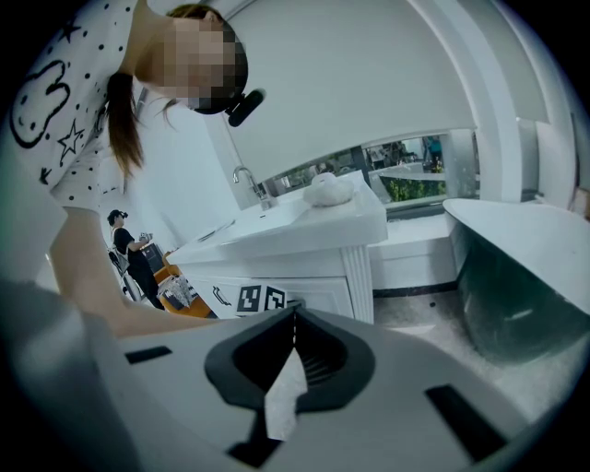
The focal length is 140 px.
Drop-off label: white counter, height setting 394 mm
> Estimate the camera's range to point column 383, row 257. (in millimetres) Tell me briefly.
Somewhere near 697 mm.
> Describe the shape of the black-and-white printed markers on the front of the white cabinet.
The markers are square.
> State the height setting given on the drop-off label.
394 mm
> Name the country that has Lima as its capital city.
Lima is the capital city of Peru.
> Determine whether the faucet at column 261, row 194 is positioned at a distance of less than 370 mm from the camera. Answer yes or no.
No
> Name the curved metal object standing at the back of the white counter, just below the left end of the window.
It is a faucet.
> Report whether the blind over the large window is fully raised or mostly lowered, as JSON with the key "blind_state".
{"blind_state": "mostly lowered"}
